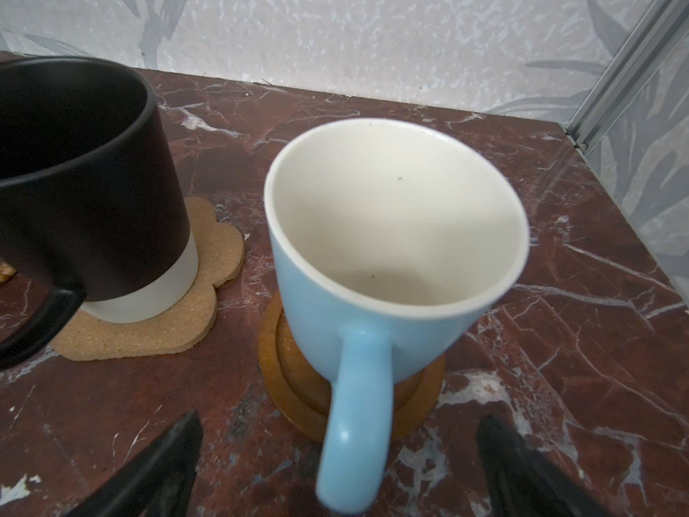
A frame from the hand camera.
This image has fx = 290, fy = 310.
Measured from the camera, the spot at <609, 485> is 6 inches away.
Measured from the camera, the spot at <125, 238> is 5 inches away.
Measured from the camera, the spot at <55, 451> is 5 inches away.
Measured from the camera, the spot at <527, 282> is 9 inches away.
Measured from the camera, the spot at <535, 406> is 7 inches away.
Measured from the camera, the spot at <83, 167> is 4 inches away.
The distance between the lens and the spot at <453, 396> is 7 inches.
